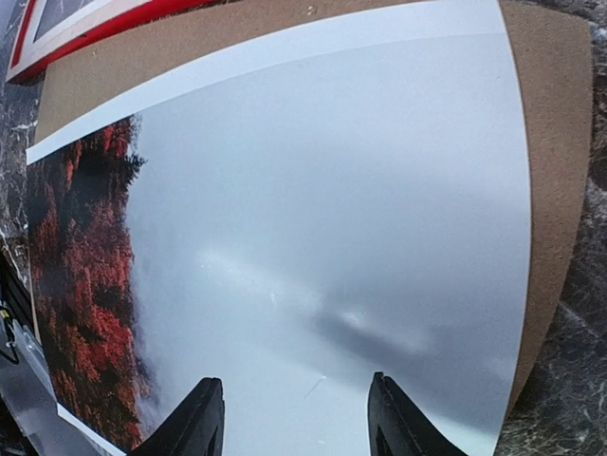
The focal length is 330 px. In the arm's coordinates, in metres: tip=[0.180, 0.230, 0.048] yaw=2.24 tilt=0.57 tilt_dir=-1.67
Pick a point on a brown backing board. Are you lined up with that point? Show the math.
Brown backing board: pixel (551, 42)
Where the gripper would land: (332, 352)
Error right in the picture ≈ 0.088 m
Error up in the picture ≈ 0.119 m
Picture right, in the arm's axes = (cos(yaw), sin(yaw)) = (cos(2.24), sin(2.24)) = (-0.620, 0.784)
Picture up, in the arm's axes = (-sin(yaw), cos(yaw)) = (-0.784, -0.620)
Move = error right × picture right + error up × picture up = 0.088 × (-0.620, 0.784) + 0.119 × (-0.784, -0.620) = (-0.148, -0.005) m
New position = tip + move = (0.180, 0.230) + (-0.148, -0.005) = (0.032, 0.225) m
Distance to move = √((-0.148)² + (-0.005)²) = 0.148 m
Lined up (within 0.02 m)? 0.148 ≥ 0.02, so no
